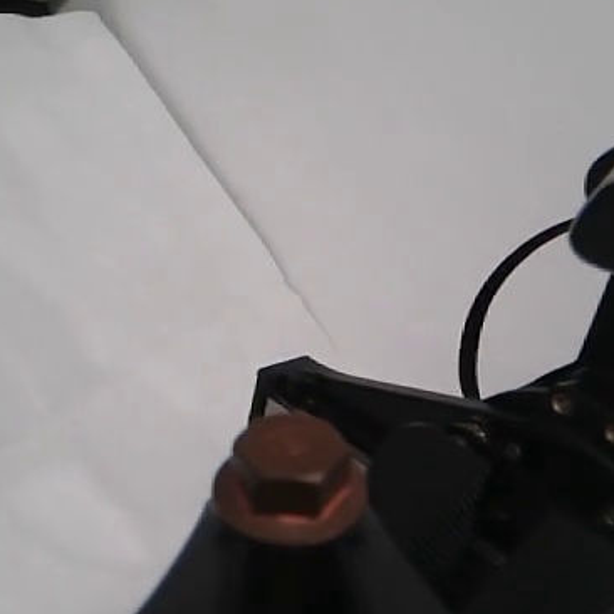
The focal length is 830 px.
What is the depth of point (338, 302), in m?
0.777
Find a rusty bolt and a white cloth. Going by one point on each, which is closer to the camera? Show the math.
Rusty bolt: pixel (287, 489), depth ≈ 9.9 cm
White cloth: pixel (12, 309), depth ≈ 48.9 cm
Depths: 9.9 < 48.9
Answer: rusty bolt
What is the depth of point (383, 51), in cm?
68.3
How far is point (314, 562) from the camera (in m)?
0.099
